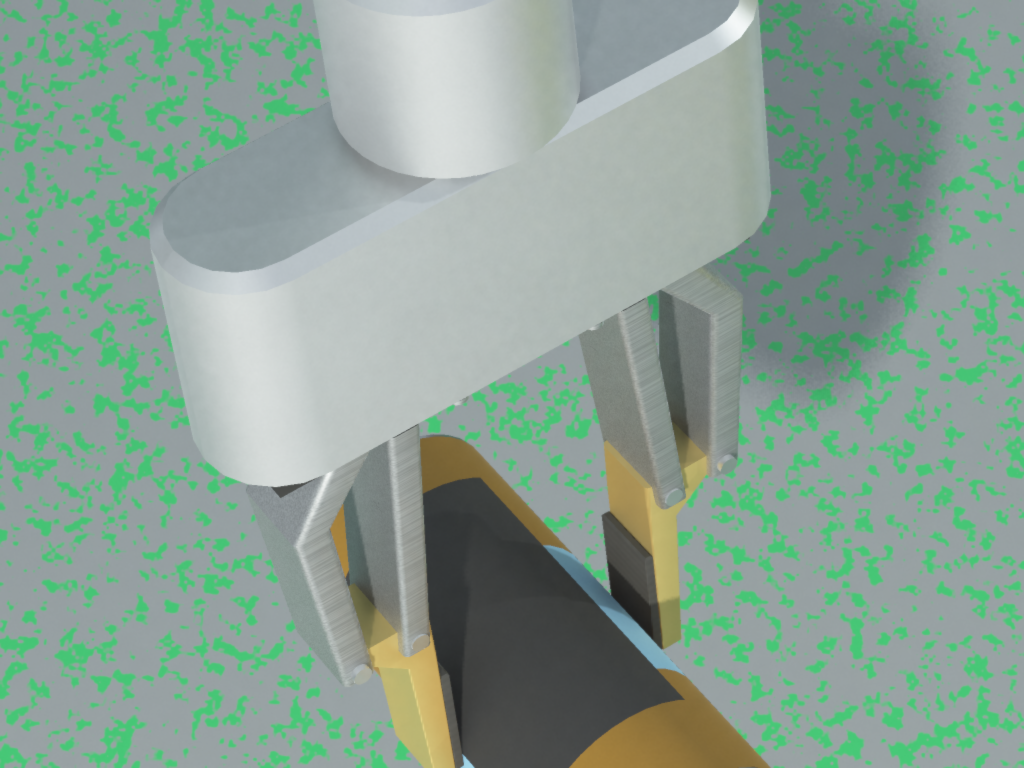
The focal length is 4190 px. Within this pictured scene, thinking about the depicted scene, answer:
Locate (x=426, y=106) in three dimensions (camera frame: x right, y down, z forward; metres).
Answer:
(-0.016, -0.053, 0.802)

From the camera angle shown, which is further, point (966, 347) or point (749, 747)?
point (966, 347)

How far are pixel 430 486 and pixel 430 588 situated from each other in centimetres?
2.9

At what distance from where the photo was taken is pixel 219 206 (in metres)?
0.820

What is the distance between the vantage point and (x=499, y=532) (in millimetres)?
972

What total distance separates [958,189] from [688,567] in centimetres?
14.1

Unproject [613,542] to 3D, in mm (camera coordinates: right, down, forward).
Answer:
(23, 36, 963)

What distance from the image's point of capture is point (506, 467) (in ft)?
3.758

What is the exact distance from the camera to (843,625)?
112.5 centimetres

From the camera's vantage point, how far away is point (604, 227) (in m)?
0.854

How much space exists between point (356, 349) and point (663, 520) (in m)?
0.136

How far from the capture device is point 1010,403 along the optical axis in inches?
45.47

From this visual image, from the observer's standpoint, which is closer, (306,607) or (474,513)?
(306,607)

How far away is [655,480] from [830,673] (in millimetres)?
203

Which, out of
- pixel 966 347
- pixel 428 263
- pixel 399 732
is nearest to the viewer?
pixel 428 263

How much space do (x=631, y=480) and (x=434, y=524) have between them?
0.057 m

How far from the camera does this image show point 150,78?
120.0cm

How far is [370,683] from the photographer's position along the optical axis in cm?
111.7

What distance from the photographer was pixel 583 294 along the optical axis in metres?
0.863

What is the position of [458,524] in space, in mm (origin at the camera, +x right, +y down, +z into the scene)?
(-12, 33, 973)

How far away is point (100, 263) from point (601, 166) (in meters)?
0.357

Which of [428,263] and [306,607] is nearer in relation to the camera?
[428,263]

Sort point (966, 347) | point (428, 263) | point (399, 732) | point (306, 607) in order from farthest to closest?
1. point (966, 347)
2. point (399, 732)
3. point (306, 607)
4. point (428, 263)
